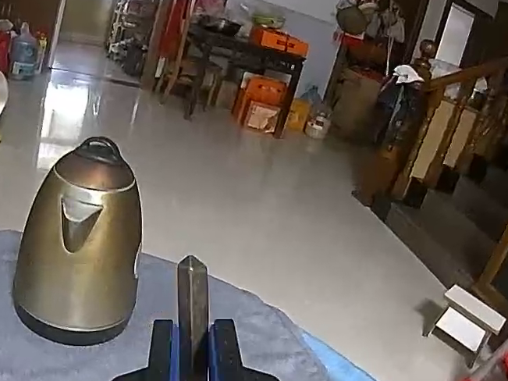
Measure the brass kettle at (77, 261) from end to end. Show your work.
True span ~ 23.9 cm
Opposite edges: (66, 344), (96, 136)
Apparent span = sqrt((96 - 66)**2 + (344 - 136)**2) = 210 px
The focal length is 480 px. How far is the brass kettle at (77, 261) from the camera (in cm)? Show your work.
Depth = focal length * true span / apparent span = 480 * 23.9 / 210 = 54.6 cm
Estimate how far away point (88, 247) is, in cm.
49.4
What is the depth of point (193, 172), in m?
2.985
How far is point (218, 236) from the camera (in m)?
2.303
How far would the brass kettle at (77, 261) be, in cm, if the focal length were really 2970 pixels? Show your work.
Depth = focal length * true span / apparent span = 2970 * 23.9 / 210 = 338.0 cm
